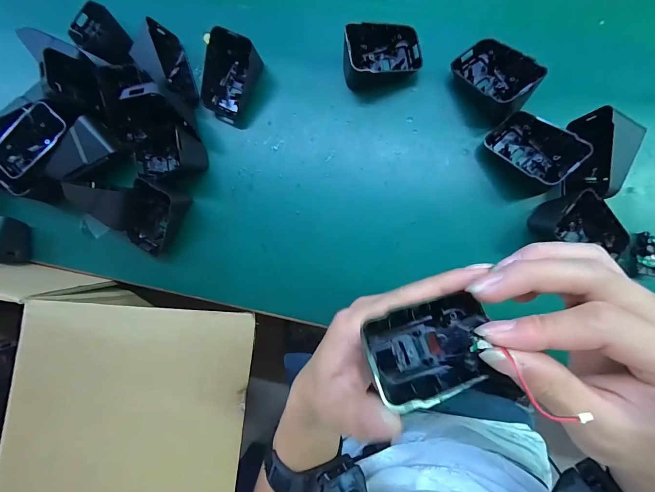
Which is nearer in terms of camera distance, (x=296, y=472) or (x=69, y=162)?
(x=296, y=472)

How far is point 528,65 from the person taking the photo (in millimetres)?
267

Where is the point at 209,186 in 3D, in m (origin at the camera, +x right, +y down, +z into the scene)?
(-0.117, -0.059, 0.326)

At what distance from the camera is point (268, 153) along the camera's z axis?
0.322 metres

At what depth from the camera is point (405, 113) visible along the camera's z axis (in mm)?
308

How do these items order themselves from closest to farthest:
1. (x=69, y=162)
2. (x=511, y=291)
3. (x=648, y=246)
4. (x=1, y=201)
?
(x=511, y=291)
(x=648, y=246)
(x=69, y=162)
(x=1, y=201)

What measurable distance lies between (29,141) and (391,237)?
35.9 centimetres

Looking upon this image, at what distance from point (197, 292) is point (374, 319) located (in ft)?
0.718

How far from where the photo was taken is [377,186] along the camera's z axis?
12.11 inches

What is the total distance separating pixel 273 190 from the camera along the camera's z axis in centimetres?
32.1

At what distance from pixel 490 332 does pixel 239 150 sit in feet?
0.895

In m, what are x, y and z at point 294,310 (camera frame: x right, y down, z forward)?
(-0.032, 0.062, 0.318)

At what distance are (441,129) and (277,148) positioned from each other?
0.509 ft

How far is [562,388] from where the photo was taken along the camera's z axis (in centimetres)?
14.9

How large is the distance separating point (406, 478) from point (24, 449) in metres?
0.317

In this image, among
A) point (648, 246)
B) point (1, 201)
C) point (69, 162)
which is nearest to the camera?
point (648, 246)

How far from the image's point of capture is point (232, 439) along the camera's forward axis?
29.9cm

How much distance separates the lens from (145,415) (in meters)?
0.291

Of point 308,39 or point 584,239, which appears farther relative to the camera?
point 308,39

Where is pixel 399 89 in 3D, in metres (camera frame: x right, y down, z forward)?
(0.067, -0.147, 0.310)

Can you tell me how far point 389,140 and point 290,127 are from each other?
0.316 feet

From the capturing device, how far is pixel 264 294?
0.323 meters
